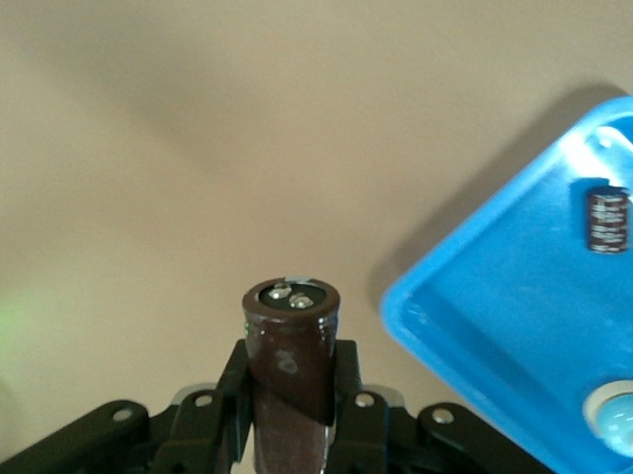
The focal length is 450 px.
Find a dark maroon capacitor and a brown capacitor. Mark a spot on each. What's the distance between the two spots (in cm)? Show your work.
Dark maroon capacitor: at (607, 203), depth ~ 32.7 cm
Brown capacitor: at (289, 311), depth ~ 13.2 cm
Offset across the image ~ 22.1 cm
Depth offset = 32.7 - 13.2 = 19.5 cm
Total distance = sqrt(offset across the image**2 + depth offset**2) = sqrt(22.1**2 + 19.5**2) = 29.5 cm
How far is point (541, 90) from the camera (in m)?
0.336
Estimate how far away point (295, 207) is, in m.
0.394
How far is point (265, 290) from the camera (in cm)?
14.6
